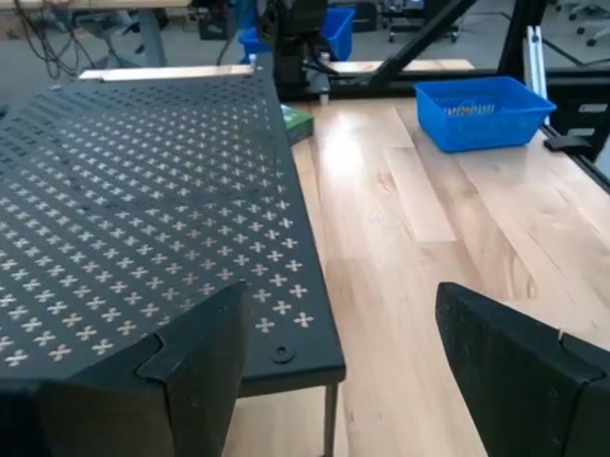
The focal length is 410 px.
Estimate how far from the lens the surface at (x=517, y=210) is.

around 0.444 meters

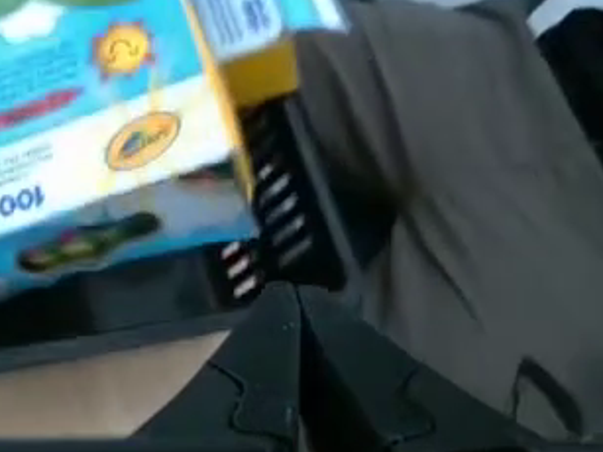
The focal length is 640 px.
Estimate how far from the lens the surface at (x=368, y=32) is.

around 0.614 meters

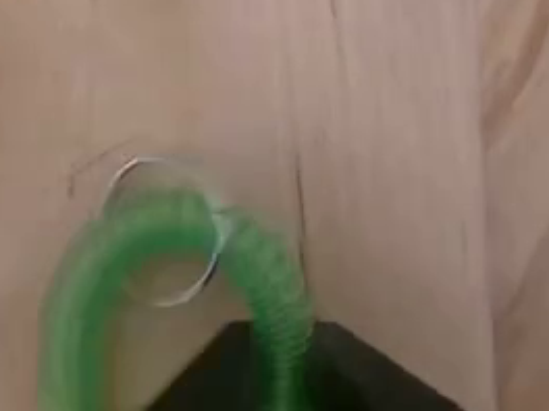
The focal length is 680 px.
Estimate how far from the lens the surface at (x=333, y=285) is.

around 0.101 meters

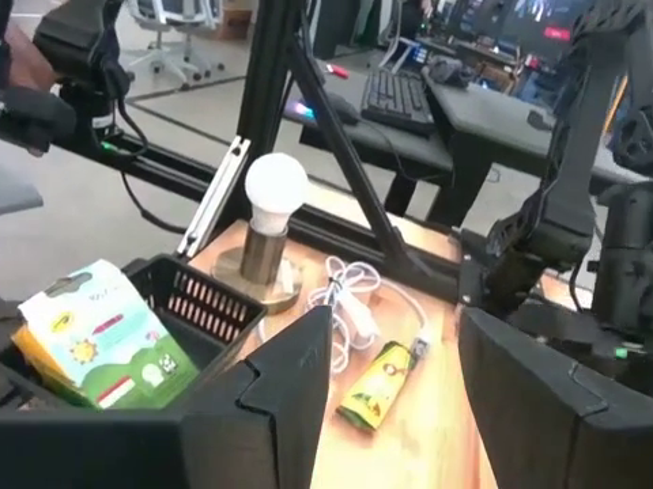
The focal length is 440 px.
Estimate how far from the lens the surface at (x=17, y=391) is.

around 0.323 meters

